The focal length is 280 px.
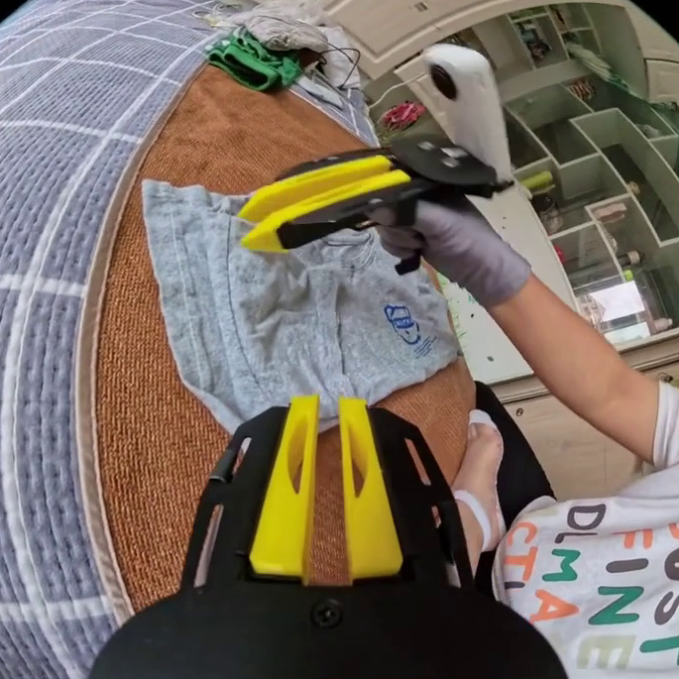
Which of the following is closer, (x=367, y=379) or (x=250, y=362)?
(x=250, y=362)

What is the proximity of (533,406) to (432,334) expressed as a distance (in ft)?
8.518

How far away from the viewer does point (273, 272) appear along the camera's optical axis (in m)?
0.470

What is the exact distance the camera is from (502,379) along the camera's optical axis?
269.1 centimetres

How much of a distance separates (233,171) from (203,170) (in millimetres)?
74

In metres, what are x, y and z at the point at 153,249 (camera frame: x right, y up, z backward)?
(-0.264, 0.143, -0.346)

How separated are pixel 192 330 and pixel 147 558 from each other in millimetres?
285

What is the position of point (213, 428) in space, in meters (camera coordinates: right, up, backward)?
(-0.162, -0.108, -0.320)

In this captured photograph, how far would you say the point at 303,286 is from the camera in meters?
0.537

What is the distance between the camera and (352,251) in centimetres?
72.6

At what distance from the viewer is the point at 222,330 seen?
375 mm

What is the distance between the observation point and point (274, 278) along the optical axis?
471 millimetres

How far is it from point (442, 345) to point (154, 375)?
760 mm

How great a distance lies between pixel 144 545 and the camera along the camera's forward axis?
0.194 metres

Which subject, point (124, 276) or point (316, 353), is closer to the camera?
point (124, 276)

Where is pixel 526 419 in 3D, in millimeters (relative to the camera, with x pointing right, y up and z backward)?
(1989, -745, -2467)

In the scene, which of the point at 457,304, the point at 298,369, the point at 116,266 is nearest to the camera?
the point at 116,266

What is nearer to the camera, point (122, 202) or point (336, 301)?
point (122, 202)

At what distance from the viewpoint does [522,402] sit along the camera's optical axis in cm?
261.6

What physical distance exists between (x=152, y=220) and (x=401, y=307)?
666 mm

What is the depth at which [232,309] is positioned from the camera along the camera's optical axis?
391mm

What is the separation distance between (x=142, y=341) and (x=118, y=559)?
0.252 meters

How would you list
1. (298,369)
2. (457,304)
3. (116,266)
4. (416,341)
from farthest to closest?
(457,304) → (416,341) → (298,369) → (116,266)
